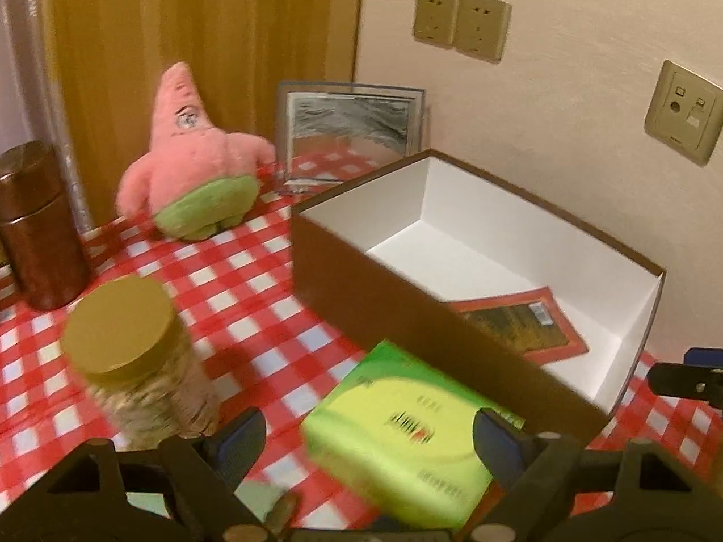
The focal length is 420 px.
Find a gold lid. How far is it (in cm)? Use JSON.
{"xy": [137, 372], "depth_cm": 24.1}
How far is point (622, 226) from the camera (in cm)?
43.3
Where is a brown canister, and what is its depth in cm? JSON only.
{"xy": [34, 230], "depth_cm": 35.7}
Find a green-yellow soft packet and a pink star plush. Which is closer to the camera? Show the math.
Green-yellow soft packet: pixel (408, 446), depth ≈ 26.4 cm
Pink star plush: pixel (194, 163), depth ≈ 46.4 cm
Comparison: 26.4 < 46.4
Closer: green-yellow soft packet
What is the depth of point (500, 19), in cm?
42.7
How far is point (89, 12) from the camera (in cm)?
34.6
